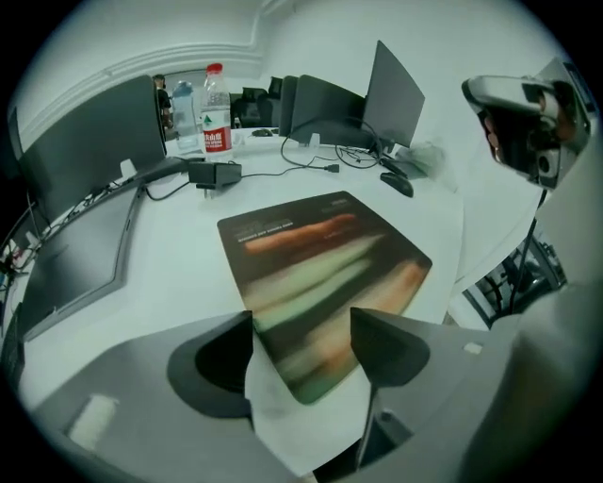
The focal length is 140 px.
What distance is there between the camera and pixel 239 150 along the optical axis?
330 mm

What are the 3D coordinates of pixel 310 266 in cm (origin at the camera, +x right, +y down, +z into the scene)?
(1.0, 2.6, 13.9)

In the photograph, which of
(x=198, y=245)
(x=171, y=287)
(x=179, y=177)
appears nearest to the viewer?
(x=171, y=287)

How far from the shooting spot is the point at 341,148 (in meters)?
0.578

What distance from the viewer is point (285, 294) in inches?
4.58

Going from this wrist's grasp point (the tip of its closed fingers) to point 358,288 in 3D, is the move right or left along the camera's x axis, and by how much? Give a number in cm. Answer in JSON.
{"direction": "right", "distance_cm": 4.8}

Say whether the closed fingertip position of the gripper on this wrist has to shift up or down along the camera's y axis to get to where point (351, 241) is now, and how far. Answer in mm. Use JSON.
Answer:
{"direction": "up", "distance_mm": 53}

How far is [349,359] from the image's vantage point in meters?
0.085

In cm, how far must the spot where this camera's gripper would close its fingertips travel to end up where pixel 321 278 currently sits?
3.0

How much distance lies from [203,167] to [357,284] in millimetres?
239

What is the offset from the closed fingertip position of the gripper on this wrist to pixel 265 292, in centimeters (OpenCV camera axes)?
(-3.8, -0.9, 0.5)

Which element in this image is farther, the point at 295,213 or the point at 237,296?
the point at 295,213

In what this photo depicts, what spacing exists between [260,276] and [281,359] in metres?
0.070

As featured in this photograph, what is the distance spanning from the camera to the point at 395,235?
19.6 centimetres

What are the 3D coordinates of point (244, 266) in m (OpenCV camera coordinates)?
(-0.054, 0.025, 0.129)

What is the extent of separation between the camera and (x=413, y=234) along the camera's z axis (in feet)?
0.686

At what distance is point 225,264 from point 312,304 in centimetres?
9.0

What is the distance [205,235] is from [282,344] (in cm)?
14.2

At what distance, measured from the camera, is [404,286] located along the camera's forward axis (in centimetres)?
13.5

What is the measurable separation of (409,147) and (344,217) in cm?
97.4

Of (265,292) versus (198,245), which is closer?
(265,292)

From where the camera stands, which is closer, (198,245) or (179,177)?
(198,245)

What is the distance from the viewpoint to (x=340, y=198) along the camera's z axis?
0.801 feet

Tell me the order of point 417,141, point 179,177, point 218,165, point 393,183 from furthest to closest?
point 417,141 > point 393,183 > point 179,177 > point 218,165

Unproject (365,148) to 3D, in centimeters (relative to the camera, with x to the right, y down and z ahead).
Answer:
(35.1, -50.5, 65.7)

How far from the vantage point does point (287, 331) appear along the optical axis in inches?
3.78
